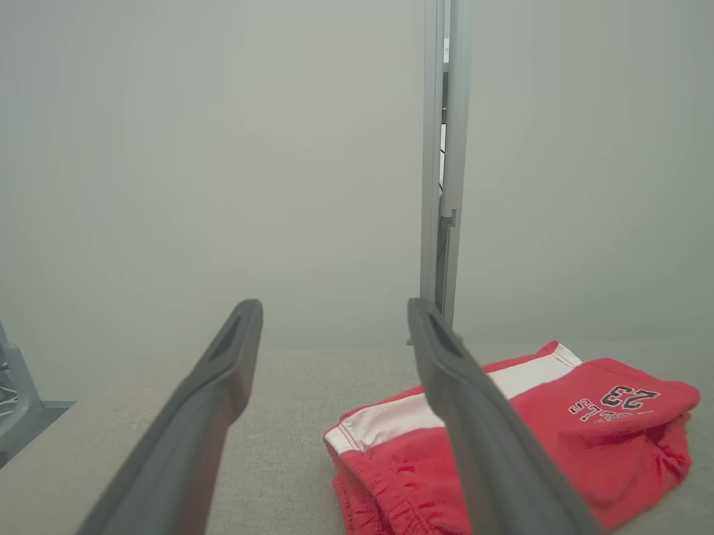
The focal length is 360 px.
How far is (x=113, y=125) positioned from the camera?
665 millimetres

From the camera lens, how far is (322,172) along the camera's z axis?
69.6cm

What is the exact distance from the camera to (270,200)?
2.322 ft

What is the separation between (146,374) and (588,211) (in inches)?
31.15

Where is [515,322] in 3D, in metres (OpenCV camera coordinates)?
(0.329, 0.115, 0.768)

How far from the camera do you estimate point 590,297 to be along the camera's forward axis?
2.455 ft

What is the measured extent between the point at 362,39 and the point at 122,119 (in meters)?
0.46

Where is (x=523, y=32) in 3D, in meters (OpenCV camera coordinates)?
(0.281, -0.398, 0.633)

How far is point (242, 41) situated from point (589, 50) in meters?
0.59

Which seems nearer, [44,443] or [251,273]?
[44,443]

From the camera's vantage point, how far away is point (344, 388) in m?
0.39

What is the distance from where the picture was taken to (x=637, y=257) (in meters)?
0.72

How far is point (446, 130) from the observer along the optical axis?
0.69 metres

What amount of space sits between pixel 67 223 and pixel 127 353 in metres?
0.31

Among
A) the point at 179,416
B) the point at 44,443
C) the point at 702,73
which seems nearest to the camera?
the point at 179,416

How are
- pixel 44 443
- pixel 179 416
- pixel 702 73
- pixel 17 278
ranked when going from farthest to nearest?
1. pixel 17 278
2. pixel 702 73
3. pixel 44 443
4. pixel 179 416

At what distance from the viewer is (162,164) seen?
2.254 feet

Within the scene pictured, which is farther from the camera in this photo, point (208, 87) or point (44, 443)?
point (208, 87)

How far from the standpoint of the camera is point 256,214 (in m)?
0.71

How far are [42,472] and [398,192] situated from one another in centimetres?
63.5

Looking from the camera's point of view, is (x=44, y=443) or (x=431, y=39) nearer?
(x=44, y=443)

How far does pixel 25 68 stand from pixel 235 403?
89.9 cm

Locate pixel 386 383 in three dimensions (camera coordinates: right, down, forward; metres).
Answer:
(0.032, 0.127, 0.394)
